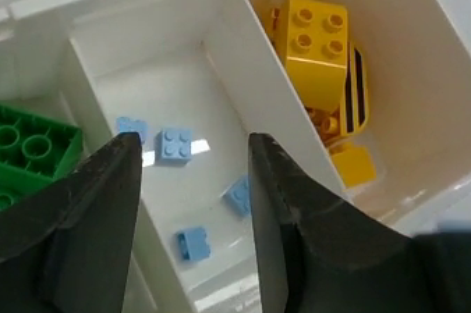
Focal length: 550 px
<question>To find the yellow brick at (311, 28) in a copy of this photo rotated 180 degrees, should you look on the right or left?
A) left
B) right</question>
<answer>A</answer>
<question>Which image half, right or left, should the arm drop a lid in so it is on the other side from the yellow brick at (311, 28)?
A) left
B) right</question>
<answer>A</answer>
